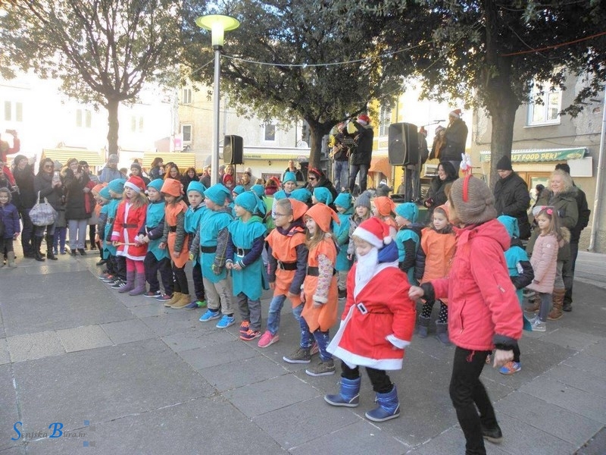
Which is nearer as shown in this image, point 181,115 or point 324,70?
point 324,70

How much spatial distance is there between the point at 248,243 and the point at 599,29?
7581mm

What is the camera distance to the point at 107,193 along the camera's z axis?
25.2 ft

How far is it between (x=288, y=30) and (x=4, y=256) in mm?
8479

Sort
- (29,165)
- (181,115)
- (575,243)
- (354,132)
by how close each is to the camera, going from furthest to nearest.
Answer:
1. (181,115)
2. (354,132)
3. (29,165)
4. (575,243)

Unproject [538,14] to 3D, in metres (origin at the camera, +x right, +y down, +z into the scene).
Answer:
(3.44, -3.11, 6.63)

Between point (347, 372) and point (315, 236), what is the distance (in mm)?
1294

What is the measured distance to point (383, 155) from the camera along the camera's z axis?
83.1ft

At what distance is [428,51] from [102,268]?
26.7 ft

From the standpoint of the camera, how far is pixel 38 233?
8867 mm

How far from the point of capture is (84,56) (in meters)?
12.1

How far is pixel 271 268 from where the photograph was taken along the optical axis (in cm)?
483

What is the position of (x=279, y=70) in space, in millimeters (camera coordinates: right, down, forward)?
(-658, -4315, 12500)

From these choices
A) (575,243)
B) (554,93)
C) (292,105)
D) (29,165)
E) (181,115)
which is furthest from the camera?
(181,115)

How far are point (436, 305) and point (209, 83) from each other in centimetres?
1074

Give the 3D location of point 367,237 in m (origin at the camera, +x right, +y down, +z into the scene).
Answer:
(0.45, 0.07, 3.18)

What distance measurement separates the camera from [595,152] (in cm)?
1449

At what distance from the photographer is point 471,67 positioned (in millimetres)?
10094

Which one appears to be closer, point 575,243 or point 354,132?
point 575,243

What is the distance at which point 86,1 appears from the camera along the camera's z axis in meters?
11.8

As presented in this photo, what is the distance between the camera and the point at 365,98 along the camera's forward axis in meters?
12.8

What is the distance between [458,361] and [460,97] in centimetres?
1008
